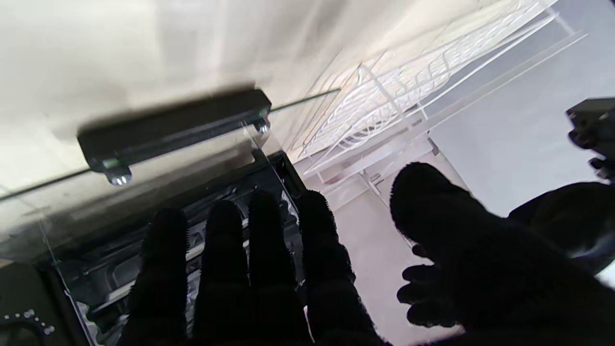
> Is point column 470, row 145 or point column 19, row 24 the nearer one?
Point column 19, row 24 is nearer.
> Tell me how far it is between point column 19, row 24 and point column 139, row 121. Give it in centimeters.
My estimate is 7.5 cm.
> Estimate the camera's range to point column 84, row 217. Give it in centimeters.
Roughly 25.1 cm.
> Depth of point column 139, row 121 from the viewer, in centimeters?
Estimated at 15.4 cm.
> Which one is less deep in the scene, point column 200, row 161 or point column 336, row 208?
Point column 200, row 161, it seems.
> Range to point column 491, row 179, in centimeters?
Roughly 90.4 cm.
